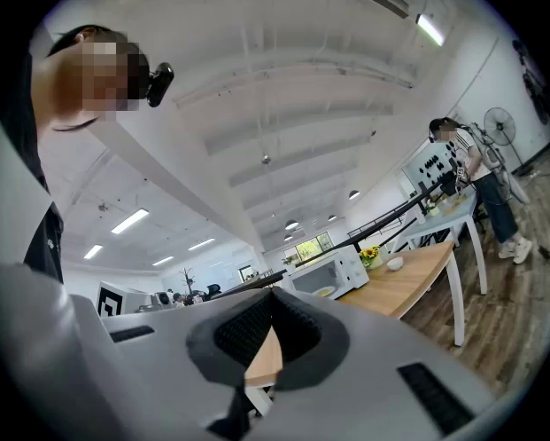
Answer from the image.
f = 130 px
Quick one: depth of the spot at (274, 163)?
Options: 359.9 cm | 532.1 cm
359.9 cm
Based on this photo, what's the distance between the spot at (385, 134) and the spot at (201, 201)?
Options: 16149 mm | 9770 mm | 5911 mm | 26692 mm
5911 mm
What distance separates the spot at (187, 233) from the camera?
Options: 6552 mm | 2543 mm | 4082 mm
4082 mm
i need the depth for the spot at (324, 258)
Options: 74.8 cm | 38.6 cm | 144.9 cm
74.8 cm
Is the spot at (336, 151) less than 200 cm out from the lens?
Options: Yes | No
No
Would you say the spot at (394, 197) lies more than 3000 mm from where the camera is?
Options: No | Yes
Yes
